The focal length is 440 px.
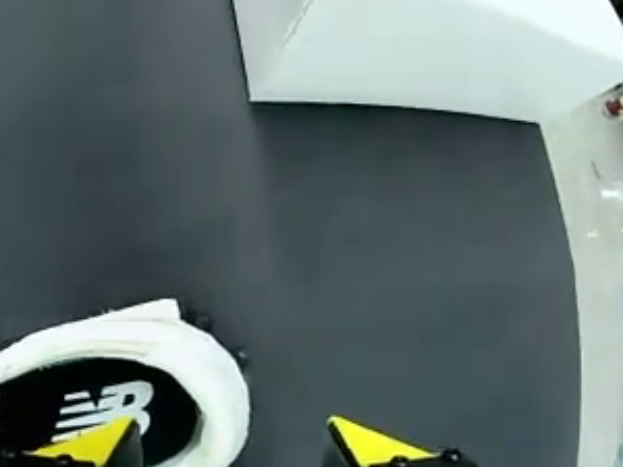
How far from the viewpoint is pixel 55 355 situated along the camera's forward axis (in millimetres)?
134

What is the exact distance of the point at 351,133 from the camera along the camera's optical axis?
0.307m

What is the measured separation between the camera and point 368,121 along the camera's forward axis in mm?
316

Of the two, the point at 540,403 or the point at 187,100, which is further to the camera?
the point at 540,403

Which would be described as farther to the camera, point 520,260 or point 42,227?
point 520,260

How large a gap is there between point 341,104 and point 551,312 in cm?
26.6

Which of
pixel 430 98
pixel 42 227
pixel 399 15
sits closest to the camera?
pixel 399 15

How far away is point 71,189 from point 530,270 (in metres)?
0.366

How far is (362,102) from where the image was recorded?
1.019ft

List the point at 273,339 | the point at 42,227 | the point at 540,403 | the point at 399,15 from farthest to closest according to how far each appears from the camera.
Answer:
the point at 540,403 → the point at 273,339 → the point at 42,227 → the point at 399,15

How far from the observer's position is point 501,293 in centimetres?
33.8

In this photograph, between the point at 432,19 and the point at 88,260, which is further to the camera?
the point at 88,260

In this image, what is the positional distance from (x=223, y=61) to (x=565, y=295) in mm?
368

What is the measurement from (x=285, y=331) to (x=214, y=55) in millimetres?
191

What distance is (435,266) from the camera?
314 millimetres

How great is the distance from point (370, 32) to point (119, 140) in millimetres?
160

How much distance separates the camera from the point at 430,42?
0.226 metres

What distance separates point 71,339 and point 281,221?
6.29 inches

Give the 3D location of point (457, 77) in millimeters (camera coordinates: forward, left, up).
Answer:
(278, -104, 107)

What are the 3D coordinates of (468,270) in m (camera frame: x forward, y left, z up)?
(0.327, -0.124, -0.027)

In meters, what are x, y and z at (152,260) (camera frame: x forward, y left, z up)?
(0.239, 0.091, -0.015)

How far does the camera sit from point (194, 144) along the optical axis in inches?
10.32

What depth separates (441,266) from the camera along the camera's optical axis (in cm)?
31.6
